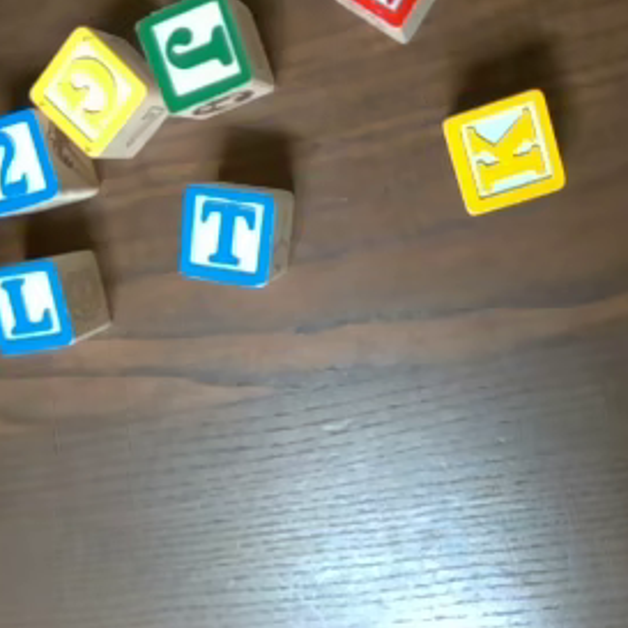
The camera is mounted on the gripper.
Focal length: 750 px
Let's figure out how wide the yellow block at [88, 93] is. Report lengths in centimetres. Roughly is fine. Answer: about 3 centimetres
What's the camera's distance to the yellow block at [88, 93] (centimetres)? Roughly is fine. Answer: about 24 centimetres
